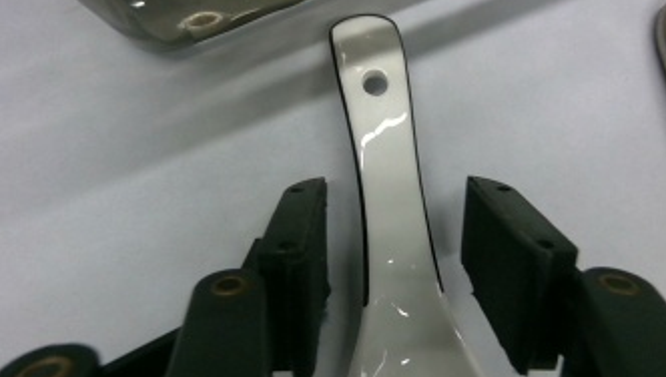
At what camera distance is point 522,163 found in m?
0.11

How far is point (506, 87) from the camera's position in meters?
0.11

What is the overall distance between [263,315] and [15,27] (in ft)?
0.32

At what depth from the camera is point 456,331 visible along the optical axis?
0.341 ft

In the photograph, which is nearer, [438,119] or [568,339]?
[568,339]

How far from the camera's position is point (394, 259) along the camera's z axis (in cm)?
10.3

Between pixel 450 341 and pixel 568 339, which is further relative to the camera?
pixel 450 341

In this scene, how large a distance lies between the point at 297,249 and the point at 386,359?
0.05 meters

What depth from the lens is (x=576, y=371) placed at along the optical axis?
0.06m

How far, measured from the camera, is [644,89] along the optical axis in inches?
4.48

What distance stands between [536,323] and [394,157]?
1.91 inches

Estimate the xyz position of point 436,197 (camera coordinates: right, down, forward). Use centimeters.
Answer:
(2.7, 0.2, 11.1)

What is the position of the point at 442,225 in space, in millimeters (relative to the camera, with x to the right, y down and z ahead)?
(28, 10, 112)

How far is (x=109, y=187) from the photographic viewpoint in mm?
107

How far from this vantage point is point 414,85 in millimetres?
111

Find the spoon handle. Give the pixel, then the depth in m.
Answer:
[386, 161], 0.102 m
